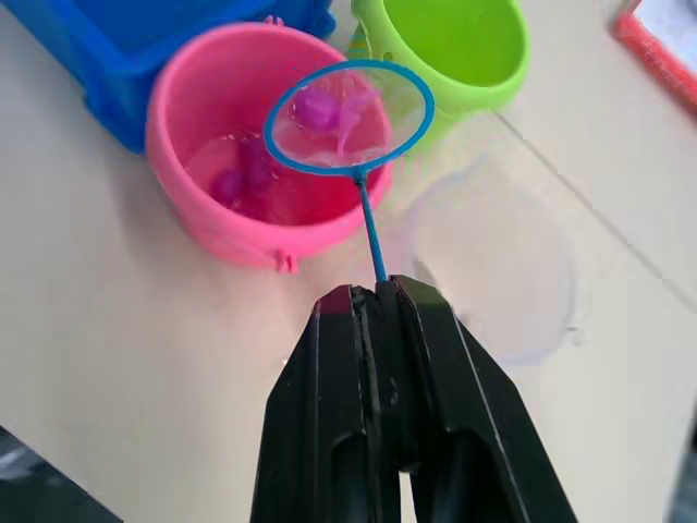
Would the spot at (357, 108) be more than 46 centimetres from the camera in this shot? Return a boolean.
False
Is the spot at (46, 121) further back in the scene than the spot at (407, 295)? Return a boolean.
True
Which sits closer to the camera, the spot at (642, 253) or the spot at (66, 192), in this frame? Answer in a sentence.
Between the spot at (642, 253) and the spot at (66, 192), the lens is nearest to the spot at (66, 192).
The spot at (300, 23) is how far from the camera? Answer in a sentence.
Looking through the camera, the spot at (300, 23) is about 26.9 centimetres away.
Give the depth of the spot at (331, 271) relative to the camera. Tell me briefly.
The spot at (331, 271) is at a depth of 27.4 centimetres.
